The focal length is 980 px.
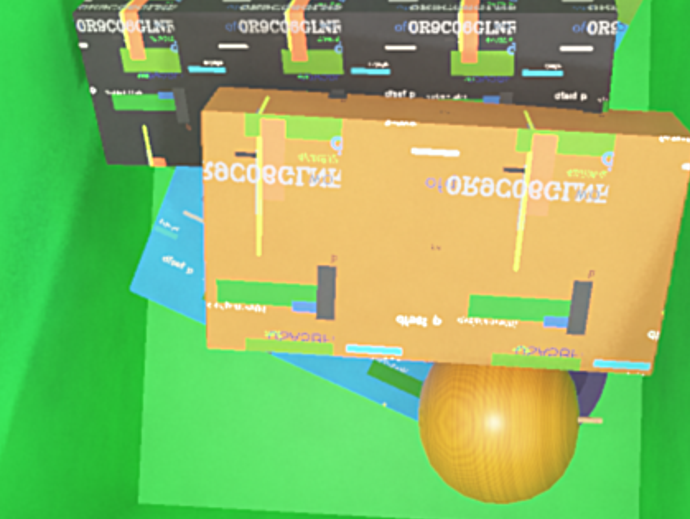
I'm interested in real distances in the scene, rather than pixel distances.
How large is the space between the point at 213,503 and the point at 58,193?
22.0 centimetres

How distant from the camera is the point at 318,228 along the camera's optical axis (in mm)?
382

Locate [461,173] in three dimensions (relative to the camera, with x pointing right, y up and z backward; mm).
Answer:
(44, 32, -370)

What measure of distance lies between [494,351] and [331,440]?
0.628 ft

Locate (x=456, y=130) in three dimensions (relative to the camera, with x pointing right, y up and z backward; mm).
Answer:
(42, 48, -363)

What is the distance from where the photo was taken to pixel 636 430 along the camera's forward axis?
0.547 metres

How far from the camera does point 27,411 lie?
42.0 cm

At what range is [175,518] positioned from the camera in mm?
541

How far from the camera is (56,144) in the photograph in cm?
44.1

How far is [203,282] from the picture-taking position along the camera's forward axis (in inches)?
18.61

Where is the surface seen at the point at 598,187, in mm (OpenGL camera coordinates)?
(96, 27, -368)

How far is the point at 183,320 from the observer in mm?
578

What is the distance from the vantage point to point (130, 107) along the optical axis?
1.379 ft

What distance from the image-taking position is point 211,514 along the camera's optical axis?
0.552m
